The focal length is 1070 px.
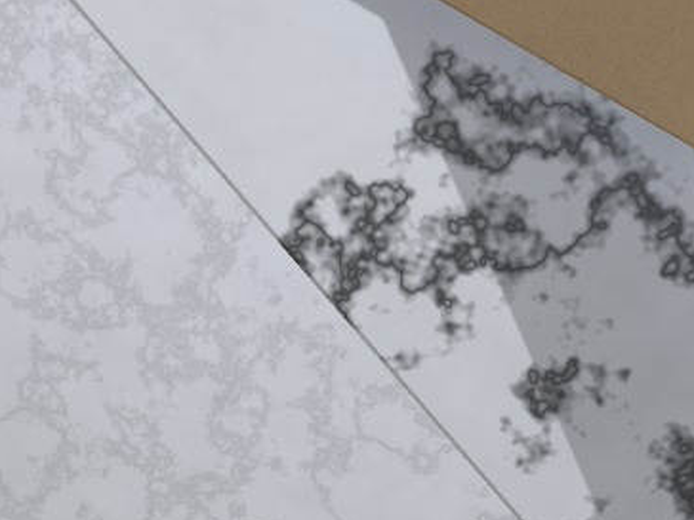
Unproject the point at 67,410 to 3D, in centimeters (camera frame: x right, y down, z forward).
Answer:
(-30.7, 16.6, 119.3)

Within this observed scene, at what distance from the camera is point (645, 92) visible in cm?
26.9

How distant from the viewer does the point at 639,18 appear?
26.6 cm

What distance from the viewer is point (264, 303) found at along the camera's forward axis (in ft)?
3.70

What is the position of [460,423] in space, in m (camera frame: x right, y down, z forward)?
(0.035, 0.050, 0.327)

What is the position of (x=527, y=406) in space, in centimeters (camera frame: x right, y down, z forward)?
(5.5, 4.4, 32.2)

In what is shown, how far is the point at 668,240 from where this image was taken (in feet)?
1.00

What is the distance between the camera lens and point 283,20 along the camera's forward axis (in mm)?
308

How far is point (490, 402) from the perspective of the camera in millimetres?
323

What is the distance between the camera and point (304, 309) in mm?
1123

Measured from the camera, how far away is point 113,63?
1096mm

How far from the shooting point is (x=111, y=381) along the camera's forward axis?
1.18m
